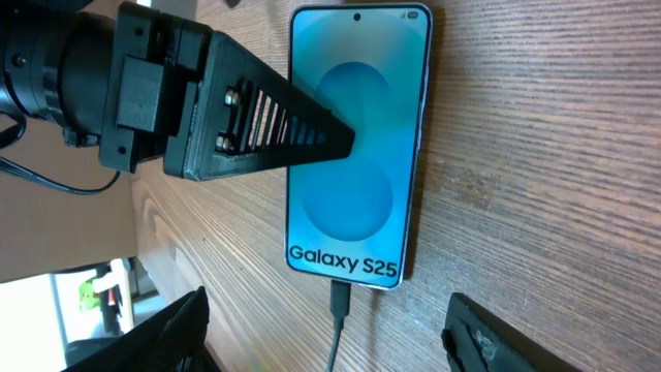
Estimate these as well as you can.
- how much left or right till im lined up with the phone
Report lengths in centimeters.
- 1.5 cm right.
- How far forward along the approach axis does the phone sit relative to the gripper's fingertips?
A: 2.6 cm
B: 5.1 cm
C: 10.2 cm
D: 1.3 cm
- C: 10.2 cm
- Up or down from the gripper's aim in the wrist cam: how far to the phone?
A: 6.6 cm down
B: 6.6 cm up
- B: 6.6 cm up
